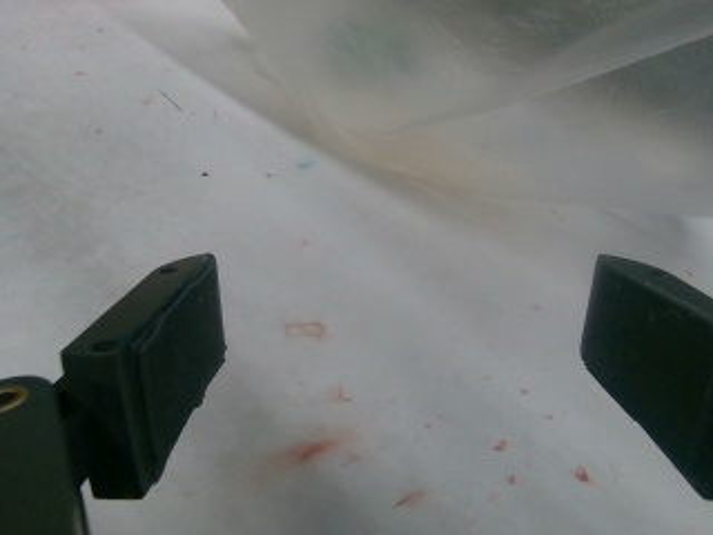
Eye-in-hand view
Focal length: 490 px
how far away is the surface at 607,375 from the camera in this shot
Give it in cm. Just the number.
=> 9.1
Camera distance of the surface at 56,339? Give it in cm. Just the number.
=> 15.1
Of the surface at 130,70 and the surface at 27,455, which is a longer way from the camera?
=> surface at 130,70
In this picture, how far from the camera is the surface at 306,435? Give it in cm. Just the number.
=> 14.5
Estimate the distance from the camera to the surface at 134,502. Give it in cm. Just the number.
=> 12.3
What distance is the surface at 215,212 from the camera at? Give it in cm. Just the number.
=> 20.7
